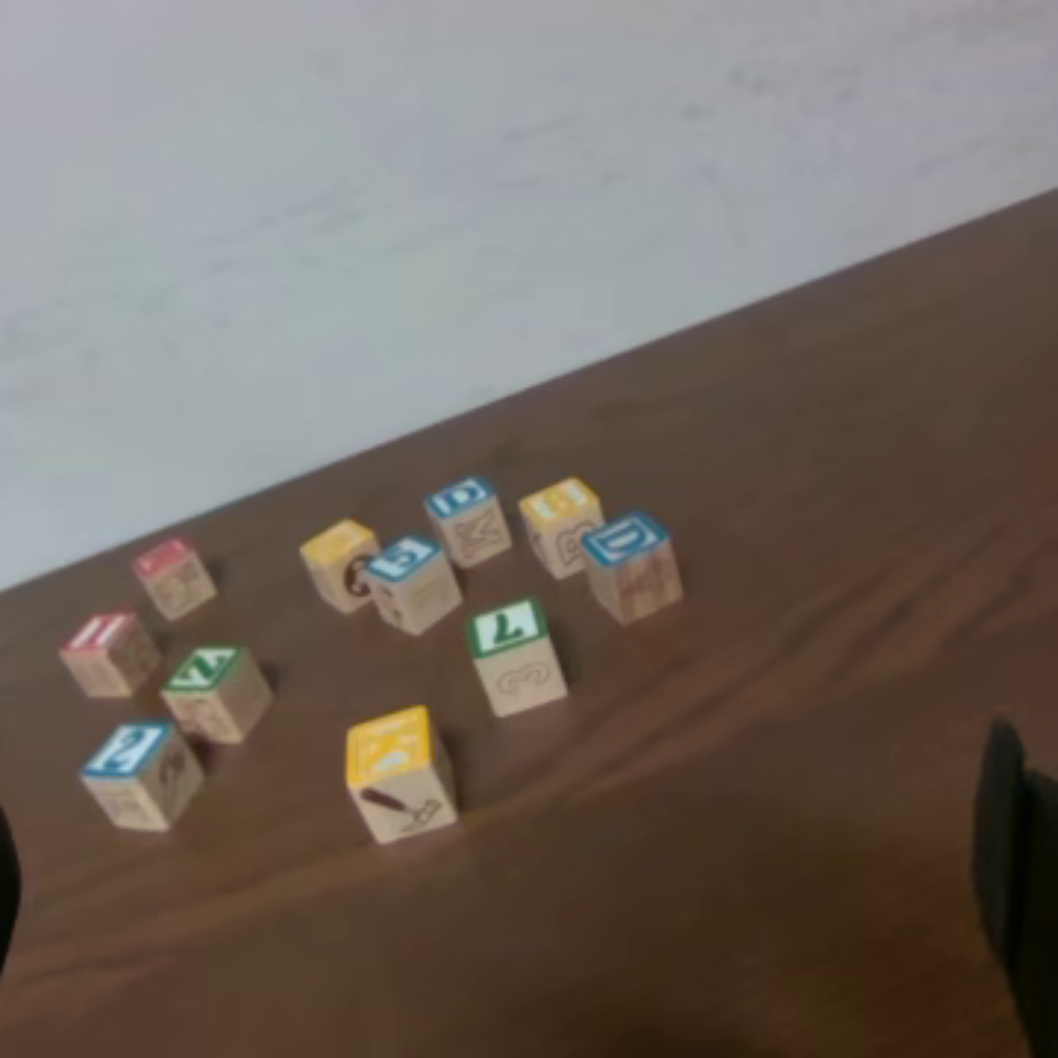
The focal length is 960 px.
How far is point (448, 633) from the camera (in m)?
0.431
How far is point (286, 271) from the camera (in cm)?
57.5
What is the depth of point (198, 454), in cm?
61.2
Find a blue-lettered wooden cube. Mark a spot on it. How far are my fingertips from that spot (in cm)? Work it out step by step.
Where the fingertips would meet: pixel (476, 875), depth ≈ 9.5 cm
Blue-lettered wooden cube: pixel (636, 583), depth ≈ 39.1 cm
Ahead = object depth - fingertip depth = 39.1 - 9.5 = 29.6 cm
Right of the fingertips ≈ 6.5 cm
Down from the fingertips ≈ -1.1 cm
Distance = sqrt(ahead^2 + right^2 + down^2) = sqrt(29.6^2 + 6.5^2 + (-1.1)^2) = 30.3 cm
